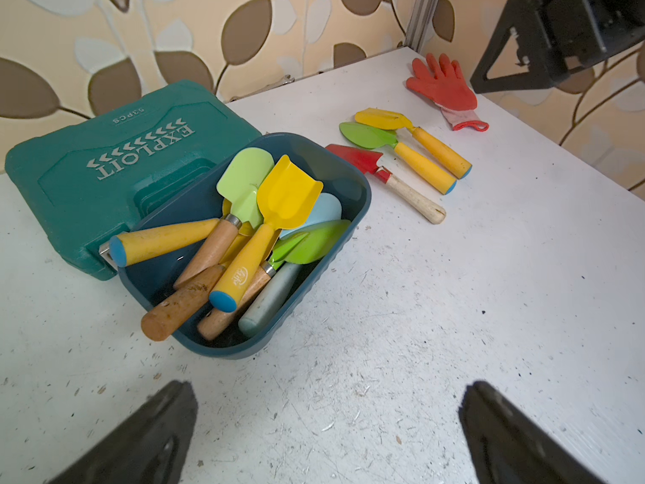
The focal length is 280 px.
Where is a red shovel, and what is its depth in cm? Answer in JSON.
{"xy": [362, 158], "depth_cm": 41.6}
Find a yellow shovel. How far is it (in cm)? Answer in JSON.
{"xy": [382, 119], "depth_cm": 47.9}
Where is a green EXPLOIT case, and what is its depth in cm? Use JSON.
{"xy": [99, 172], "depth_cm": 31.3}
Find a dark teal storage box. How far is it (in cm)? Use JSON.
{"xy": [148, 278], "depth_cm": 27.1}
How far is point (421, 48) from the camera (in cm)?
72.7
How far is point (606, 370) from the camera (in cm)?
30.4
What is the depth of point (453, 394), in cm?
27.7
